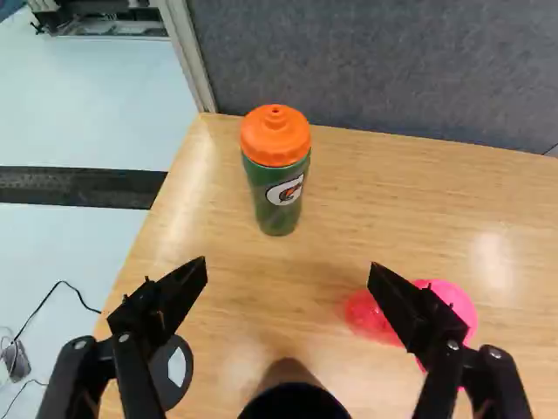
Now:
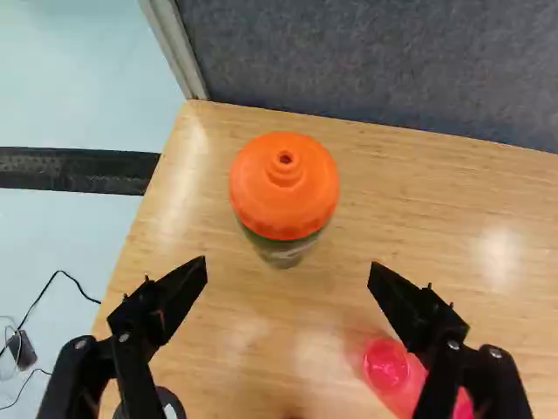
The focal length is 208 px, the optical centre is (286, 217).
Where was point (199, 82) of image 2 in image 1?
[209, 95]
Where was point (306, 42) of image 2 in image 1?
[295, 61]
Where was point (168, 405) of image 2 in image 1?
[176, 351]
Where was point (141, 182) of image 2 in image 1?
[148, 197]
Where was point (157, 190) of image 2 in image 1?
[172, 177]
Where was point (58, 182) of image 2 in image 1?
[68, 197]
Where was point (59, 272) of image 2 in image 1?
[61, 283]
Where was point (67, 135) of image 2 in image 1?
[80, 156]
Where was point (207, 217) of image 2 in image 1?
[215, 197]
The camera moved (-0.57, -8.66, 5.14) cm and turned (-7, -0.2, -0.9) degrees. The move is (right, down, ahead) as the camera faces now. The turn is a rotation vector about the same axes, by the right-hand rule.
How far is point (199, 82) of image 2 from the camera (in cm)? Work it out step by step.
Match in image 1: (209, 95)
Lens distortion: small
Without the rotation = (209, 95) rotated by (7, 0.2, 0.9) degrees = (206, 57)
Shift in y = 57 - 82 = -25 px
Pixels from centre = 57 - 217 = -160 px
Depth = (focal length × move down - pixels from centre × move ahead) / shift = (208 × (-8.66) - (-160) × 5.14) / (-25) = (-1801.28 - (-822.4)) / (-25) = -978.88 / (-25) = 39.2 cm
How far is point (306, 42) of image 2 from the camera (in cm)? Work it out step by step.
Match in image 1: (295, 61)
Lens distortion: small
Without the rotation = (295, 61) rotated by (7, 0.2, 0.9) degrees = (300, 17)
Shift in y = 17 - 42 = -25 px
Pixels from centre = 17 - 217 = -200 px
Depth = (focal length × move down - pixels from centre × move ahead) / shift = (208 × (-8.66) - (-200) × 5.14) / (-25) = (-1801.28 - (-1028)) / (-25) = -773.28 / (-25) = 30.9 cm
